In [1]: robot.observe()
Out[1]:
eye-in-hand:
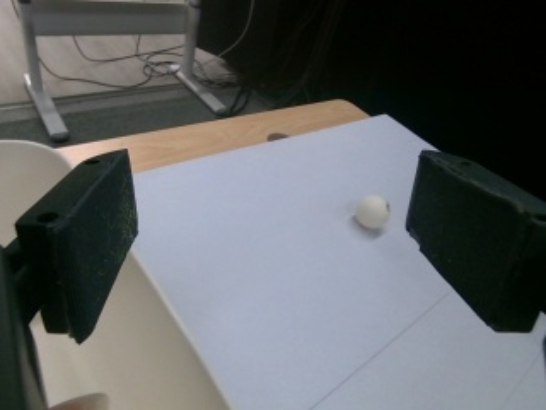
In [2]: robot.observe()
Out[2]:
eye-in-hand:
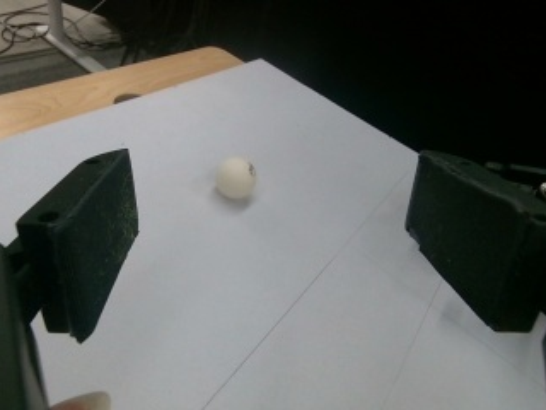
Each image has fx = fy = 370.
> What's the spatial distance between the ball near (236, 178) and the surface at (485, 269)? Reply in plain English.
A string stretched from the ball near (236, 178) to the surface at (485, 269) would measure 27.4 cm.
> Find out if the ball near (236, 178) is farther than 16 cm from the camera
yes
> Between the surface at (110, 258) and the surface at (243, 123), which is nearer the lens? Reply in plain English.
From the camera's viewpoint, the closer of the surface at (243, 123) and the surface at (110, 258) is the surface at (110, 258).
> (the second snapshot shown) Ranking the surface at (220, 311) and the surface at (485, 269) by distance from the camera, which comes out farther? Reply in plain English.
Of the surface at (220, 311) and the surface at (485, 269), the camera is farther from the surface at (220, 311).
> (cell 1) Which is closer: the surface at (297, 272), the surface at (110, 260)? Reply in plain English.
Measured from the camera, the closer of the surface at (297, 272) and the surface at (110, 260) is the surface at (110, 260).
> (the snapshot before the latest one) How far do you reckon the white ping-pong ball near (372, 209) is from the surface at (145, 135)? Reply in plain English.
Taking depth into account, the white ping-pong ball near (372, 209) and the surface at (145, 135) are 32.3 cm apart.
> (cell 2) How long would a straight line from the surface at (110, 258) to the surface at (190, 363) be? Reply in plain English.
In the real scene, the surface at (110, 258) and the surface at (190, 363) are separated by 18.1 cm, point to point.
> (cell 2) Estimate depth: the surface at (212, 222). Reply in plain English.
The camera depth at the surface at (212, 222) is 33.6 cm.
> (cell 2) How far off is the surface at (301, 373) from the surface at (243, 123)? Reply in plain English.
The real-world distance between the surface at (243, 123) and the surface at (301, 373) is approximately 30.9 cm.
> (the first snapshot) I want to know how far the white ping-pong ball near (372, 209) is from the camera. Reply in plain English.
Relative to the camera, the white ping-pong ball near (372, 209) sits at a depth of 43.4 cm.
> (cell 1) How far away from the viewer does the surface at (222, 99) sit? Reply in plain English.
The z-distance from the camera to the surface at (222, 99) is 206.8 cm.
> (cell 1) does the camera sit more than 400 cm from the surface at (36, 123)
no
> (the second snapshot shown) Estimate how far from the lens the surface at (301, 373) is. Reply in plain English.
From the lens, the surface at (301, 373) is about 26.2 cm away.
